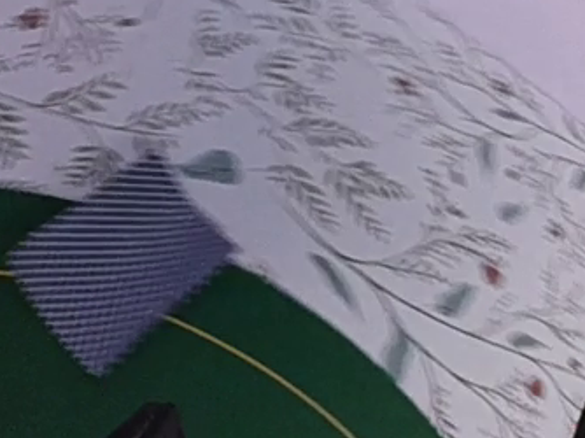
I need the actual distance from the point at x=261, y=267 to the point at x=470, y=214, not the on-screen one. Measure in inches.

5.5 in.

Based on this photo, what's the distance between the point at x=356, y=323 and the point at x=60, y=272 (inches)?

5.5 in.

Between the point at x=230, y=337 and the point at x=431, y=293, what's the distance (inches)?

4.6 in.

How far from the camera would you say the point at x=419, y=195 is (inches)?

13.2 in.

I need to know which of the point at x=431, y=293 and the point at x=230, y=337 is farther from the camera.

The point at x=431, y=293.

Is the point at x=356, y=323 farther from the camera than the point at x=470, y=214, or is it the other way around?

The point at x=470, y=214.

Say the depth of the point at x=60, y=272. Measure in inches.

8.9 in.

